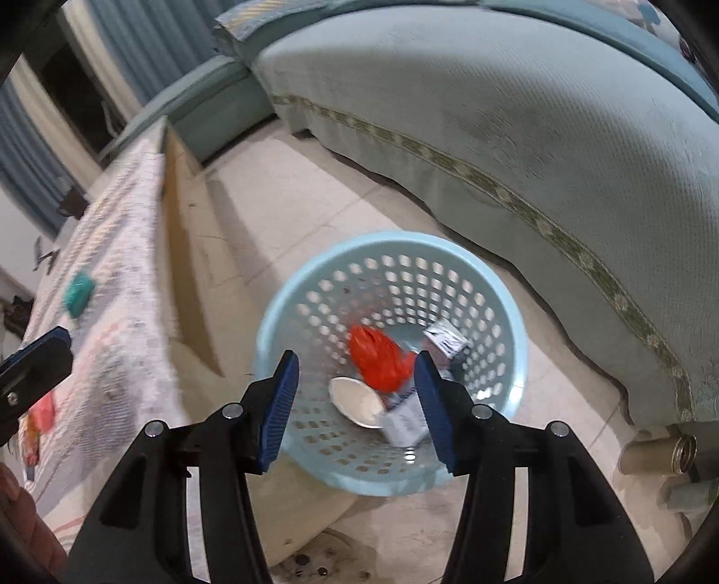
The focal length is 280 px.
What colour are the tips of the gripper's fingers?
Dark blue
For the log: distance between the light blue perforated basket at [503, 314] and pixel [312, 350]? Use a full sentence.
Taking depth into account, the light blue perforated basket at [503, 314] and pixel [312, 350] are 9.6 inches apart.
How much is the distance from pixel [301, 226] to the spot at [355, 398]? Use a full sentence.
A string stretched from pixel [301, 226] to the spot at [355, 398] would measure 19.7 inches.
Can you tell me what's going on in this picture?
A black gripper is held over a plastic basket with a few small items in it, on a tiled floor between a cloth-covered table and a sofa.
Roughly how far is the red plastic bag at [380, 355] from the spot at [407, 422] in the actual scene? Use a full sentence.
The red plastic bag at [380, 355] and the spot at [407, 422] sit about 4.3 inches from each other.
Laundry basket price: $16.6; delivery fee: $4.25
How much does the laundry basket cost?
The laundry basket costs $16.6.
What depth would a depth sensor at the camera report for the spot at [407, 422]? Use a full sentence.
The estimated depth of the spot at [407, 422] from the camera is 12.7 inches.
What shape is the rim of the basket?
The rim of the basket is round.
